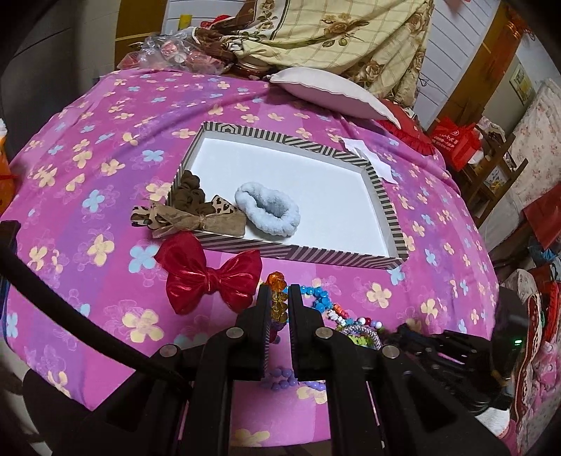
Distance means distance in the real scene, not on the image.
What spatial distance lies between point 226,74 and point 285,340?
0.943 meters

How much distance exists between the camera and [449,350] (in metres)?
0.167

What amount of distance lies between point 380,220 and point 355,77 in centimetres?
87.7

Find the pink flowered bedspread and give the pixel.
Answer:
(106,140)

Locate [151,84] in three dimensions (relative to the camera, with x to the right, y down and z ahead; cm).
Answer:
(-39.3, -46.2, 44.7)

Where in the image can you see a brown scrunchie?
[189, 196]

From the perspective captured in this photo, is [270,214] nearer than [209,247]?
No

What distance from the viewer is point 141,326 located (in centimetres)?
16.9

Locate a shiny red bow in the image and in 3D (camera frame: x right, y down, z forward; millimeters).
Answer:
[207,276], at (-73, 41, 202)

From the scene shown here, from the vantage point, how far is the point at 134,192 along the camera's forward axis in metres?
0.249

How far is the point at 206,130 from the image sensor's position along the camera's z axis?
0.336m

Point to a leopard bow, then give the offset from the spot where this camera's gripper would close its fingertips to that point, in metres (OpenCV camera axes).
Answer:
(186, 219), offset (-0.093, -0.051, 0.067)

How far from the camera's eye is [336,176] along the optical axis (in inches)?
15.39

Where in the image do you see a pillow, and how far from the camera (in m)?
[332, 91], 0.479 m

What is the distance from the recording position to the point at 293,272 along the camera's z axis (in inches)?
10.14

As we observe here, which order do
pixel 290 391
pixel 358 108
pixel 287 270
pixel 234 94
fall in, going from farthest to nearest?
pixel 358 108 → pixel 234 94 → pixel 287 270 → pixel 290 391

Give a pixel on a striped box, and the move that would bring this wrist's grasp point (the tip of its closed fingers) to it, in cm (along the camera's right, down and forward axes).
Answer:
(297, 252), offset (2.0, -1.6, 11.3)

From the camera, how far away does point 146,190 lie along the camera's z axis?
0.256 m

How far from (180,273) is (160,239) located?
6.4 centimetres

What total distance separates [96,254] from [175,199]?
0.406ft

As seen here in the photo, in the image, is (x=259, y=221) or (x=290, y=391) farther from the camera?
(x=259, y=221)

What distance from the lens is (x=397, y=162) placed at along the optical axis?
560mm

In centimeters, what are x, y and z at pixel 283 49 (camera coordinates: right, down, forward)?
(1.3, -82.2, 69.0)
